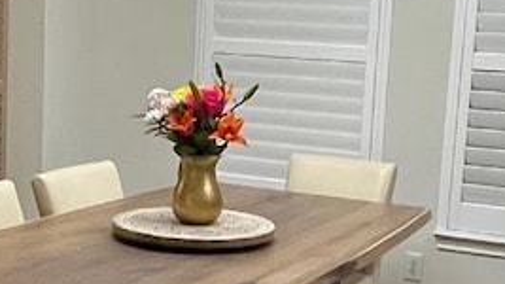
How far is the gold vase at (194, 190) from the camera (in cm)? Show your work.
Edge pixels: (197, 154), (197, 225)
Real size ~ 20.5 cm
Apparent size = 225 - 154 = 71 px
Focal length ~ 830 px
Depth = focal length * real size / apparent size = 830 * 20.5 / 71 = 239.6 cm
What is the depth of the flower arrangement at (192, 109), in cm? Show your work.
Edge pixels: (147, 96), (255, 96)
Real size ~ 30.2 cm
Apparent size = 255 - 147 = 108 px
Depth = focal length * real size / apparent size = 830 * 30.2 / 108 = 232.1 cm
